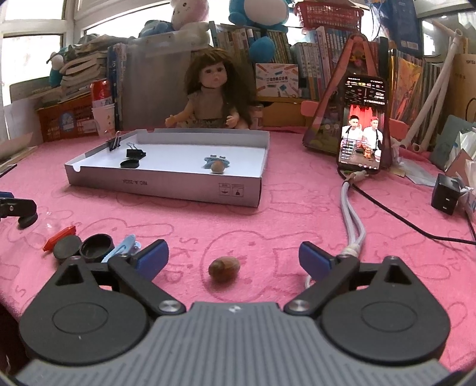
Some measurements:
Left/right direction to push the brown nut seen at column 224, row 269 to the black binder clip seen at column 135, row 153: left.
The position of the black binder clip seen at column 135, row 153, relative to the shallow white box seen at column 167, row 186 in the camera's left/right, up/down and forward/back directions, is 102 millimeters to the left, 62 millimeters up and 122 millimeters forward.
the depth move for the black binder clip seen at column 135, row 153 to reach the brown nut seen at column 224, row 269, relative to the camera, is closer
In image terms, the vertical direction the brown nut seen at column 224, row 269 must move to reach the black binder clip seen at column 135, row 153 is up.
